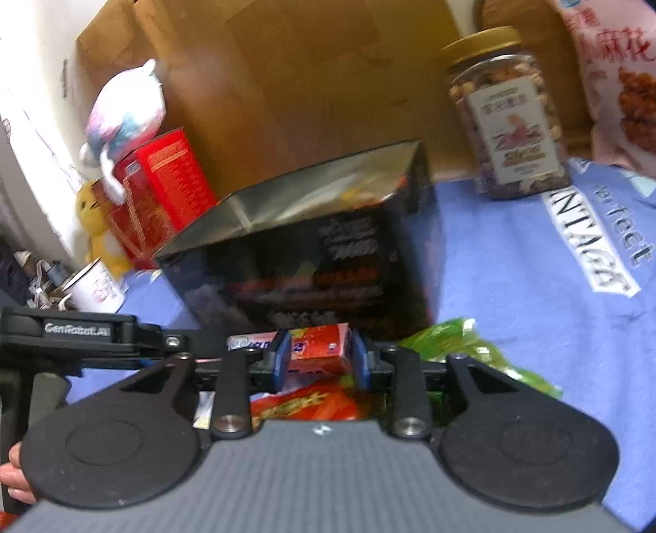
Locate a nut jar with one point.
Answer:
[508,115]

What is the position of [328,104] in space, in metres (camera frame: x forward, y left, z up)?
(0.353, -0.009, 0.206)

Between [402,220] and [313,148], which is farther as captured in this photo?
[313,148]

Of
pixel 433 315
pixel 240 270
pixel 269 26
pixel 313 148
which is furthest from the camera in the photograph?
pixel 313 148

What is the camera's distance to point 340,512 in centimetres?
3.5

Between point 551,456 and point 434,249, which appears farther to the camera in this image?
point 434,249

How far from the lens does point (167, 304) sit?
34.2 cm

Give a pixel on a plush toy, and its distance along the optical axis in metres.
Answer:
[123, 119], 0.325 metres

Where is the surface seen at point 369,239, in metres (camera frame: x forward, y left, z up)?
(0.139, -0.022, 0.012)

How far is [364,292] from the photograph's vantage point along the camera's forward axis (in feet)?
0.522

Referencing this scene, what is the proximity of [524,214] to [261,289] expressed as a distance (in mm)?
214

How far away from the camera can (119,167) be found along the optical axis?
36.4 cm

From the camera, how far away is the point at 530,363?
0.111 metres

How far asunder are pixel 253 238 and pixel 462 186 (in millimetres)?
248

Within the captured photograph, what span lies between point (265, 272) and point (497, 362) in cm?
13.6

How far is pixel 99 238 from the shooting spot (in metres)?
0.483

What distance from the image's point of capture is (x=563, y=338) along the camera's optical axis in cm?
11.0

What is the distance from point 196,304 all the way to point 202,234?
2.79 inches

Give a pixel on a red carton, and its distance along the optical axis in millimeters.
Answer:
(163,197), 387 millimeters

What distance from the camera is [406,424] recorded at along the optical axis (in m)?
0.057
